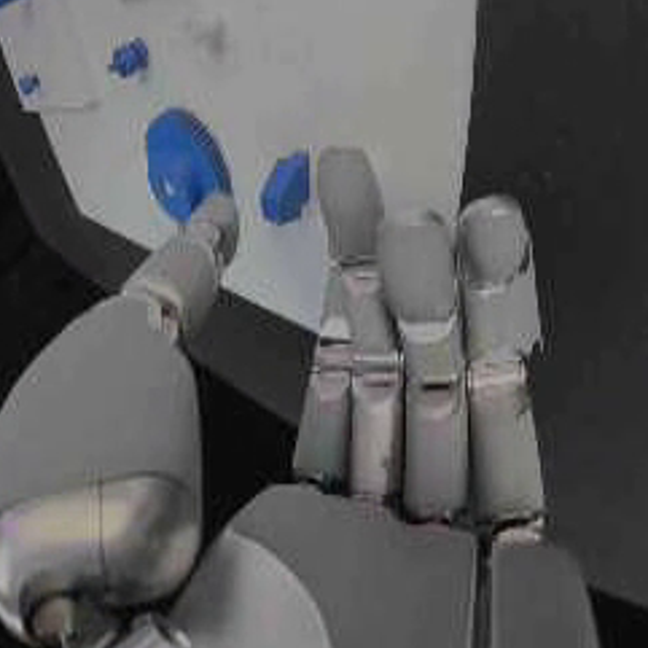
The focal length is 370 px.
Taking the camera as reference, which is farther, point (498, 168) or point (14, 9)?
point (14, 9)

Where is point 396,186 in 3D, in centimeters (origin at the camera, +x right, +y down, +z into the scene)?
(2.8, -4.1, 13.2)

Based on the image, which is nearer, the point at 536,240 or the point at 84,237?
the point at 536,240

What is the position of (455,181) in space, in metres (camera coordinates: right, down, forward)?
(0.047, -0.039, 0.119)

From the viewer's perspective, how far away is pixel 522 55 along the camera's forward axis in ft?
0.292

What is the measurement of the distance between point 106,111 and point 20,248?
109.1 centimetres

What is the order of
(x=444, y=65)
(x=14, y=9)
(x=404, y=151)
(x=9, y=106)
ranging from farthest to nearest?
(x=9, y=106)
(x=14, y=9)
(x=404, y=151)
(x=444, y=65)

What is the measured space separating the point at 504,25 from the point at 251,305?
0.666ft

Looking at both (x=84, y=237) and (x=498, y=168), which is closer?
(x=498, y=168)

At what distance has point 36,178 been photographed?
15.80 inches

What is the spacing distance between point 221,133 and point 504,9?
0.424 feet

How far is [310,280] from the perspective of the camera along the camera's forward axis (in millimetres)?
190

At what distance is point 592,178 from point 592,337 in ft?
0.186

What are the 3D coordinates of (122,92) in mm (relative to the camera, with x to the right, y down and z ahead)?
(-122, -113, 181)

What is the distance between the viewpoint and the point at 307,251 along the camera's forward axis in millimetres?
179

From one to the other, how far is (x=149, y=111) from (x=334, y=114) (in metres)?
0.123

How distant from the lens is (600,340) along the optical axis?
12.7 centimetres

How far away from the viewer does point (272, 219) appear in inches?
5.34

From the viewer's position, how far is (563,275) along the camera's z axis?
12.3cm

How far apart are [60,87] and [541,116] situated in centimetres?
29.4

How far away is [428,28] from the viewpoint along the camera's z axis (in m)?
0.093

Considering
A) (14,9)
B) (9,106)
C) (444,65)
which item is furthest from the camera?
(9,106)

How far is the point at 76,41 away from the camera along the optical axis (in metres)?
0.167
